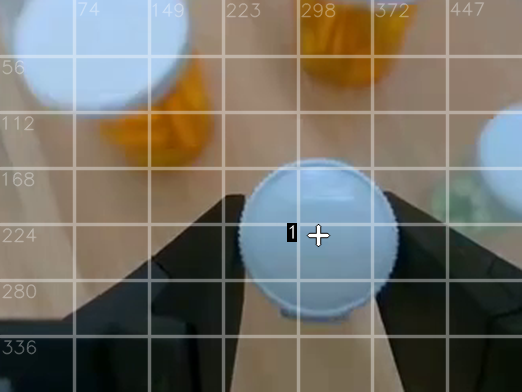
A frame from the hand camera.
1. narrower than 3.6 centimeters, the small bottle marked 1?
yes
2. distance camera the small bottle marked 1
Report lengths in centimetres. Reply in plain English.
Estimated at 8.5 centimeters.
